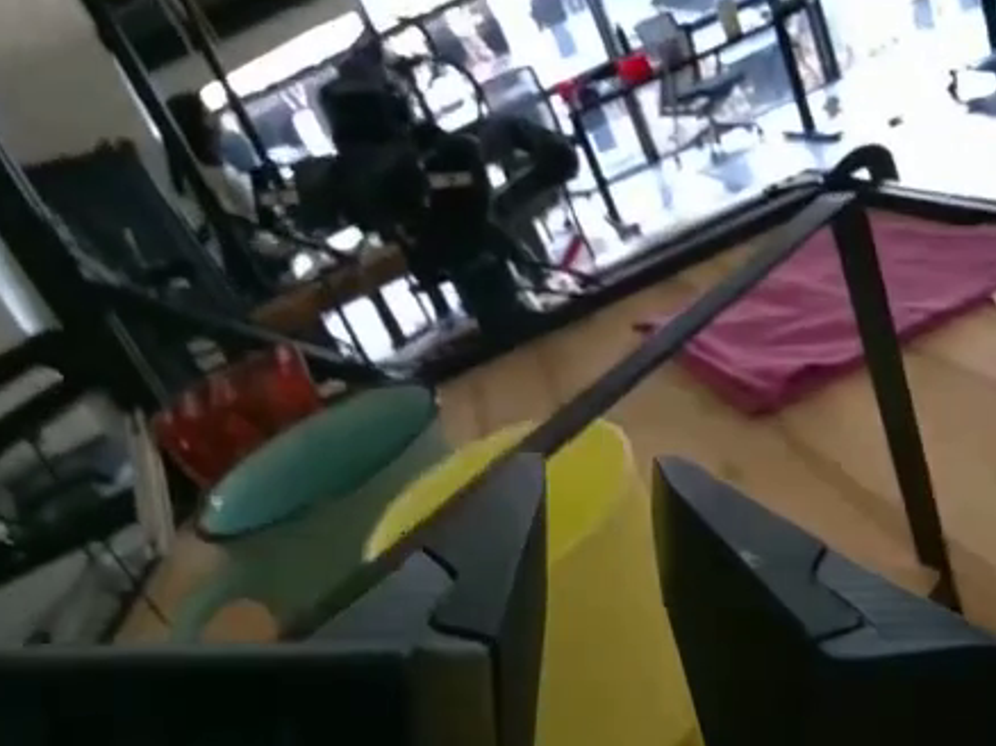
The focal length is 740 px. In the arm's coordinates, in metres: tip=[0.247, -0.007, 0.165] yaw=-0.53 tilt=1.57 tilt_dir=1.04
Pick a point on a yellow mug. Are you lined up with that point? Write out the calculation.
Yellow mug: pixel (585, 565)
Going straight down, the gripper lands: below the picture
Error right in the picture ≈ -0.025 m
Error up in the picture ≈ 0.062 m
Picture right, in the arm's axes = (cos(yaw), sin(yaw)) = (cos(-0.53), sin(-0.53)) = (0.863, -0.506)
Picture up, in the arm's axes = (-sin(yaw), cos(yaw)) = (0.506, 0.863)
Move = error right × picture right + error up × picture up = -0.025 × (0.863, -0.506) + 0.062 × (0.506, 0.863) = (0.010, 0.066) m
Goal = tip + move = (0.247, -0.007) + (0.010, 0.066) = (0.257, 0.059) m
Distance to move = √(0.010² + 0.066²) = 0.067 m
Lined up (within 0.02 m)? 0.067 ≥ 0.02, so no
